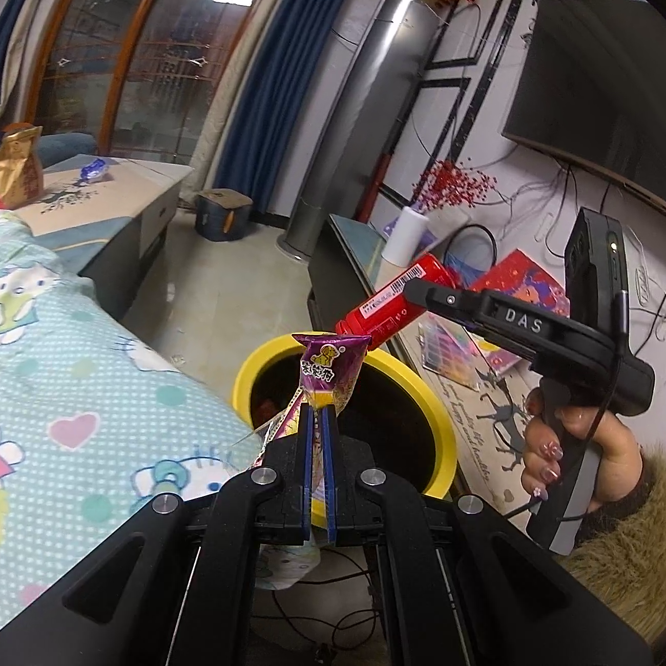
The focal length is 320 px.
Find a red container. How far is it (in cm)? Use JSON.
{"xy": [386, 313], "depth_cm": 22.9}
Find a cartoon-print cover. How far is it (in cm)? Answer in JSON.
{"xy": [70, 424], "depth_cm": 15.2}
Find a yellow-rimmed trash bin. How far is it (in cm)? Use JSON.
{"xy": [395, 412], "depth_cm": 43.5}
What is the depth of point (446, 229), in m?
1.061
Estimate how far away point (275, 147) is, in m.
1.687
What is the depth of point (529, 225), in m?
0.743
